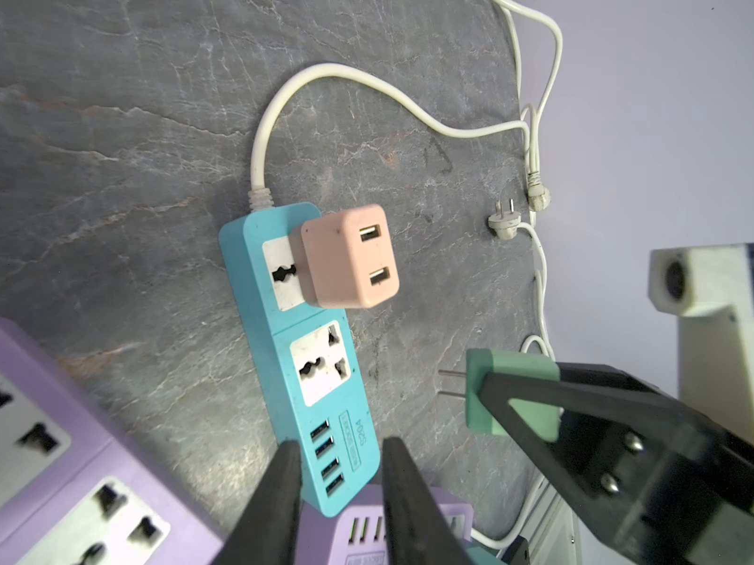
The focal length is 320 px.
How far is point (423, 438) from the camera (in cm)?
27.7
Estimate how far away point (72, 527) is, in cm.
10.5
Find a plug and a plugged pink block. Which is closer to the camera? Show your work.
Plug: pixel (538, 193), depth ≈ 44.1 cm
Plugged pink block: pixel (347, 273), depth ≈ 13.6 cm
Compare the depths: 13.6 < 44.1
Closer to the camera: plugged pink block
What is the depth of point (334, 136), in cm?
22.8
